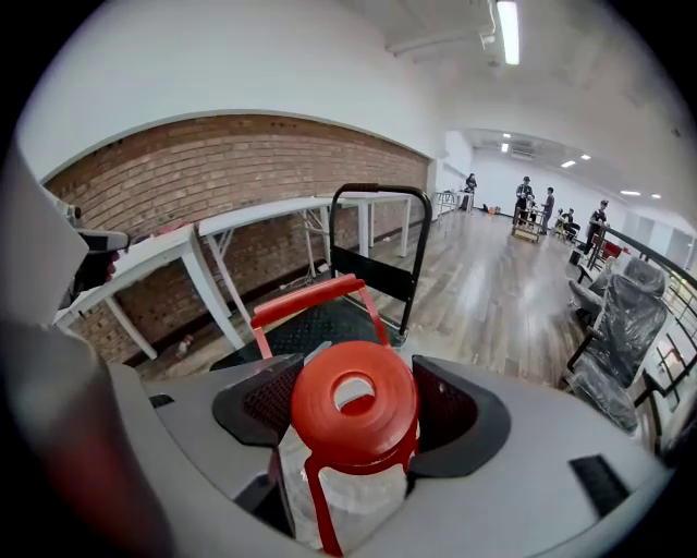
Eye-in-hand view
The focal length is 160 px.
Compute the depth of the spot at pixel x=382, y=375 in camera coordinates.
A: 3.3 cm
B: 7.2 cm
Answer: B
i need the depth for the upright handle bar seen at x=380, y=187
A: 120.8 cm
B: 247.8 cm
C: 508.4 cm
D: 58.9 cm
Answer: D
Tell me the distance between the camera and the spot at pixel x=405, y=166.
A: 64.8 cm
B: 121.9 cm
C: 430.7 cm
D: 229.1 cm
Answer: D
